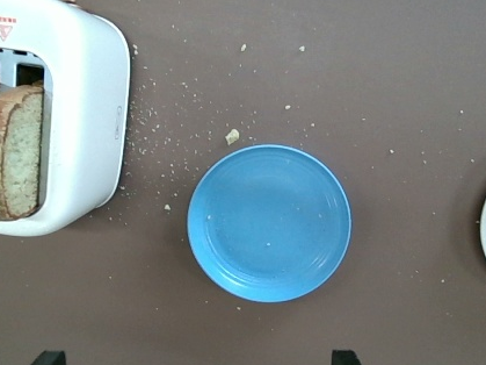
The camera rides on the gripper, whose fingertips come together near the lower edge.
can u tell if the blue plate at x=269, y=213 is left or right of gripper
right
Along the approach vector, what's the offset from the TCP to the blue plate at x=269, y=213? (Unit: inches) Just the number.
15.7
